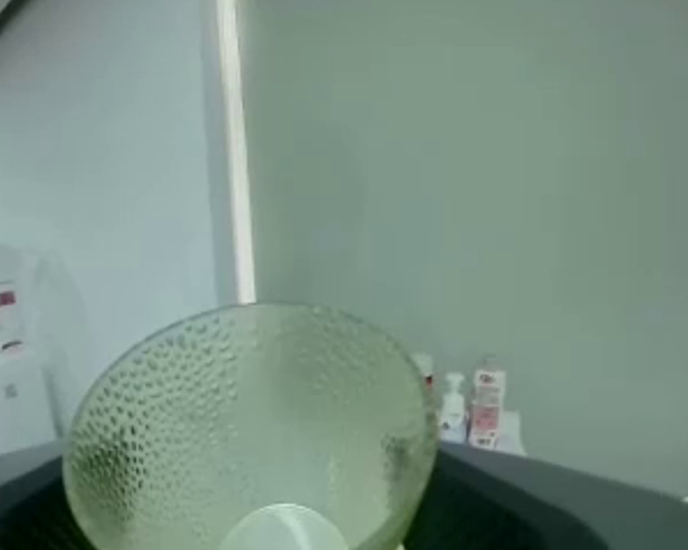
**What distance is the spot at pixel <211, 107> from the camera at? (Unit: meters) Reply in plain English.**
0.895 metres.

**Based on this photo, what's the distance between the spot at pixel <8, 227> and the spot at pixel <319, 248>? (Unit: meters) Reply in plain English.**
About 1.568 metres.

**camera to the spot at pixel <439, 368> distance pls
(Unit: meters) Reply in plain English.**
Around 0.948 metres.

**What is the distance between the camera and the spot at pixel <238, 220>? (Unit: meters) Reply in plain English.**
The depth is 1.036 metres.

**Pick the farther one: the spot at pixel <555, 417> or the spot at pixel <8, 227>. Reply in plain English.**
The spot at pixel <8, 227> sits farther back.

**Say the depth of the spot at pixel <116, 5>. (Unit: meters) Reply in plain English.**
About 0.896 metres.

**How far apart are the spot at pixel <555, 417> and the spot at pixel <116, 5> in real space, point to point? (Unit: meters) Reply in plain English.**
It's about 1.932 metres.

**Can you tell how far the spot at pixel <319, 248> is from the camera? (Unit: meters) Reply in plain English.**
Approximately 1.003 metres.

